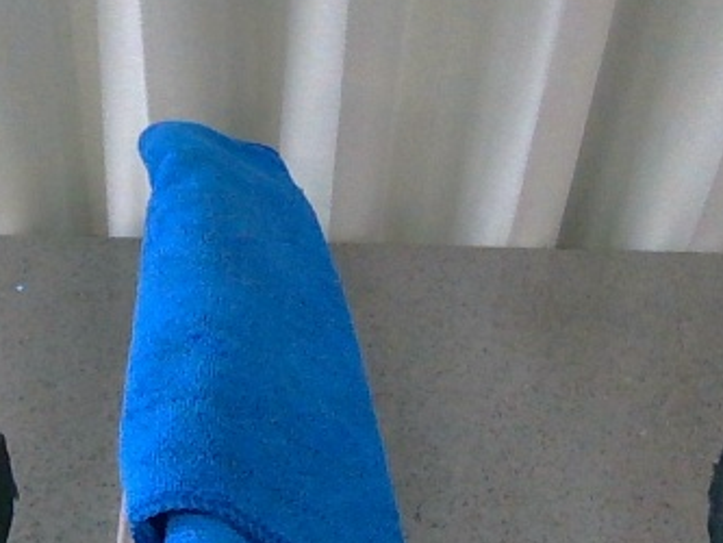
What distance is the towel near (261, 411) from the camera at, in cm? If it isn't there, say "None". 31.8 cm
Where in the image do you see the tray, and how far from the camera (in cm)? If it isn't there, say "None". None
